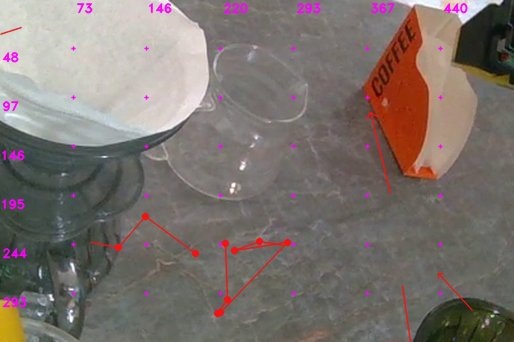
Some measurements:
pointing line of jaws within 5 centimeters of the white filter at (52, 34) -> no
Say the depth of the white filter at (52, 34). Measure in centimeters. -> 22.5 centimeters
